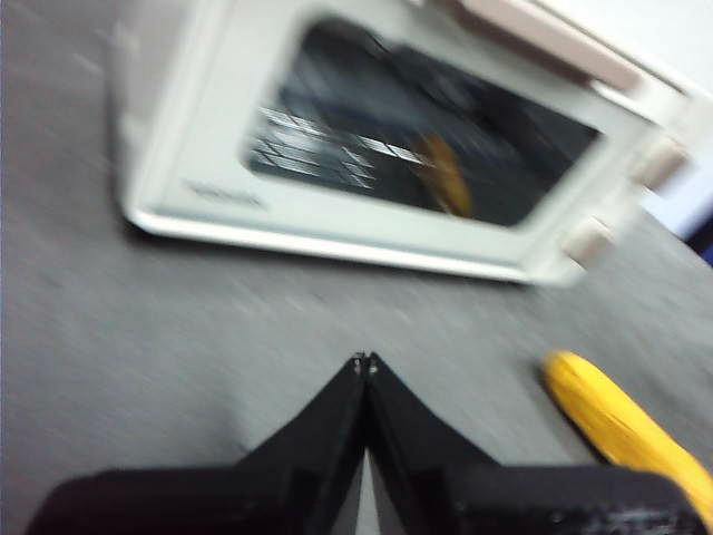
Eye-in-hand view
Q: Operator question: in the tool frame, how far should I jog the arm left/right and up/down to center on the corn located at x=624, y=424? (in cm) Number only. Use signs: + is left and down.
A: [-16.1, 13.2]
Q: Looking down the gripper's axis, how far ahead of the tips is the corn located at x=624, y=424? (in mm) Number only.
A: 159
